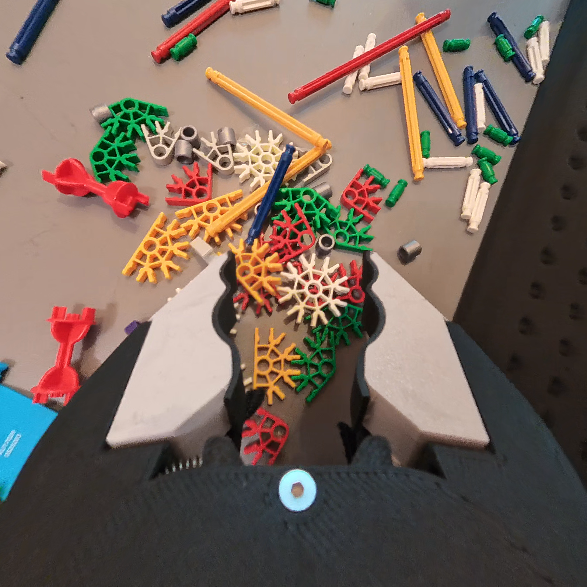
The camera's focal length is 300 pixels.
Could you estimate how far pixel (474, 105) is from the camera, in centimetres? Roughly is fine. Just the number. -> 19
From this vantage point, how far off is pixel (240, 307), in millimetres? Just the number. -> 159
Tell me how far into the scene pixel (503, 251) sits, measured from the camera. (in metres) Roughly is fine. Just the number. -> 0.17
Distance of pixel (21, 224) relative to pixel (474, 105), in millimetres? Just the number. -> 275
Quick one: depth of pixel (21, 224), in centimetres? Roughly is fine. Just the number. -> 16
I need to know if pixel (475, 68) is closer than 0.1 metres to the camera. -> No
